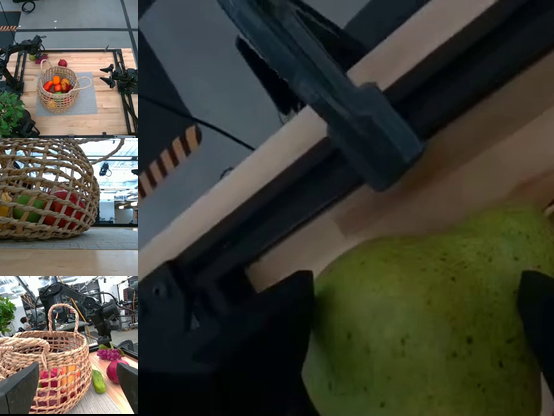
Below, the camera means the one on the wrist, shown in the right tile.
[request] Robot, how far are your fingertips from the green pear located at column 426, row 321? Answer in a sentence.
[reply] It's 1.7 cm.
